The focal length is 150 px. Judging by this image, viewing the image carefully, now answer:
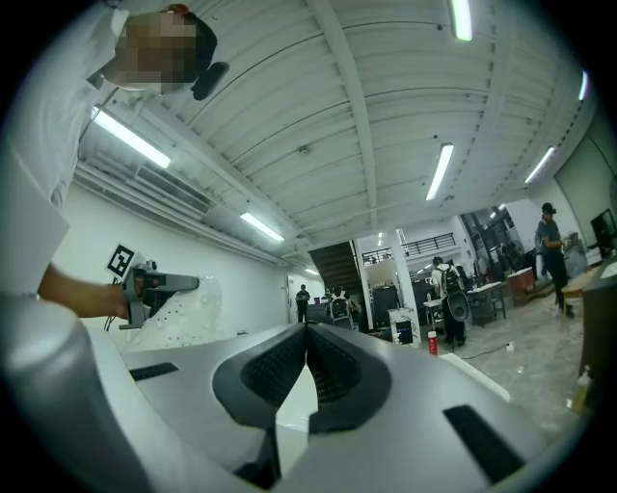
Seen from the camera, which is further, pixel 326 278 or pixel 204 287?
pixel 326 278

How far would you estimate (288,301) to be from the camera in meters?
4.983

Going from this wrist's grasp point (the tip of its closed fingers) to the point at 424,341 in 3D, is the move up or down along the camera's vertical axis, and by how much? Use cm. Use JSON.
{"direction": "down", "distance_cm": 162.8}

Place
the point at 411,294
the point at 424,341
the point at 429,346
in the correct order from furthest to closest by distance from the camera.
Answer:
the point at 411,294 > the point at 424,341 > the point at 429,346

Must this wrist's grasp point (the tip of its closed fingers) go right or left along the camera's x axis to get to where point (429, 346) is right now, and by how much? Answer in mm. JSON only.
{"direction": "right", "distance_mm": 916}

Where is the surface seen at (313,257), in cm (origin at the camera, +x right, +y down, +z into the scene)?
(17.2, 19.5, 448.5)

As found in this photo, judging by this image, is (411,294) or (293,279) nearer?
(411,294)

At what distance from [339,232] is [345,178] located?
1.738 metres

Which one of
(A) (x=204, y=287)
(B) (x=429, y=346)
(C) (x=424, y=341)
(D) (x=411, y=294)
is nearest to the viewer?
(A) (x=204, y=287)

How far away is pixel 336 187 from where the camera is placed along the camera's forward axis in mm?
2284

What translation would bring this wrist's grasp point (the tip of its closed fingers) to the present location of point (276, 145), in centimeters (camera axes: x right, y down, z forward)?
(-38.1, -133.3, 141.1)

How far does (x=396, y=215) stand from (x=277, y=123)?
123.53 inches

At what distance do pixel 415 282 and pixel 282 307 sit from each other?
3985 mm

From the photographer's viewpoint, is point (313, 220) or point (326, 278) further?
point (326, 278)

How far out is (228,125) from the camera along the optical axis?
1175 mm

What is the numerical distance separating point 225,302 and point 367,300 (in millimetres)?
3263

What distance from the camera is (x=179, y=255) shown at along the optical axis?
2153mm

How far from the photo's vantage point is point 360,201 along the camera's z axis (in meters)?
2.660

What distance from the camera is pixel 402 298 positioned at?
2903 millimetres

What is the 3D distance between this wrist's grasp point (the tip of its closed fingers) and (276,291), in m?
4.790

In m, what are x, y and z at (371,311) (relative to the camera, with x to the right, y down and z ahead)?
(1.492, 1.419, 3.134)

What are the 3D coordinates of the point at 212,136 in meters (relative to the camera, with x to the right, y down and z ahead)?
(-1.100, -1.328, 1.235)

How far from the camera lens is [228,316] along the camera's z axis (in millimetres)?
2834

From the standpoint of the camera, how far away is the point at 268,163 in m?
1.742

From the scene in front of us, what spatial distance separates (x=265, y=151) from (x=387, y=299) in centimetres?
361.2

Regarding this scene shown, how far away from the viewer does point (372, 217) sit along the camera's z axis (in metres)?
2.929

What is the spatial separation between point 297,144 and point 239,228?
2276 millimetres
